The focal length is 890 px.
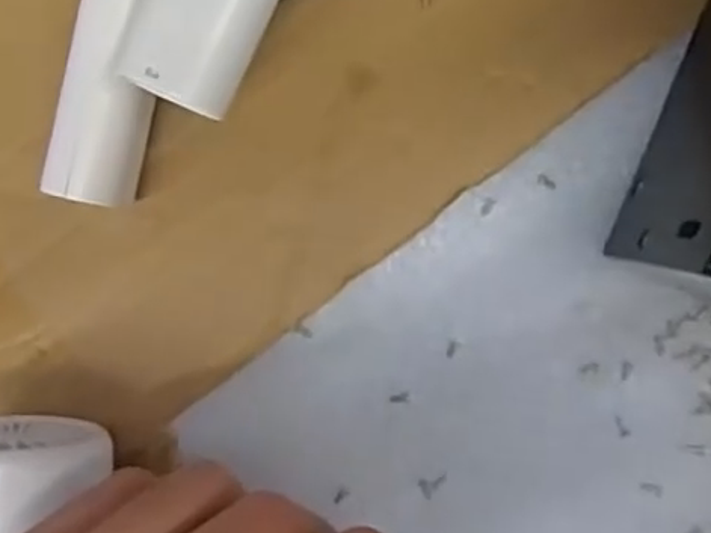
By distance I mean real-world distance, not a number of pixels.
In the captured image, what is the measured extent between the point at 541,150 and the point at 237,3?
0.104 metres

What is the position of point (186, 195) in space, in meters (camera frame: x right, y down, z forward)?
(-0.053, -0.022, 0.266)

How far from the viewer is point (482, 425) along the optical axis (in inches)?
10.94

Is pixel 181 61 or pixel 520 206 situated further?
pixel 520 206

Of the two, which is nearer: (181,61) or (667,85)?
(181,61)

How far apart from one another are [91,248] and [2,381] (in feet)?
0.167

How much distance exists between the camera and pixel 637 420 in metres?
0.277

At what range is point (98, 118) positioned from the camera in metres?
0.240

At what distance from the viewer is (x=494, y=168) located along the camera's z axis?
268 mm

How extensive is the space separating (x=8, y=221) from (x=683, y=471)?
0.217 meters

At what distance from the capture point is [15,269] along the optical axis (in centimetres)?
27.4

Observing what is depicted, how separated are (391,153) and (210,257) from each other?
0.206 feet

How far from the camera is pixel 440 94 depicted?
0.265m

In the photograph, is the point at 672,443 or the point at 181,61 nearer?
the point at 181,61

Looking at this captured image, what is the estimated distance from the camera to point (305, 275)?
268 millimetres

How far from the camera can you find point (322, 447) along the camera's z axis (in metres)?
0.280

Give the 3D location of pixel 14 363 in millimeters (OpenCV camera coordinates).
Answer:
(-109, 30, 271)

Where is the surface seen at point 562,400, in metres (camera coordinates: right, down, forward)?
(0.059, 0.039, 0.278)

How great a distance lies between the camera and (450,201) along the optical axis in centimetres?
26.9

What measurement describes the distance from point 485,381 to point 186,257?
0.097m
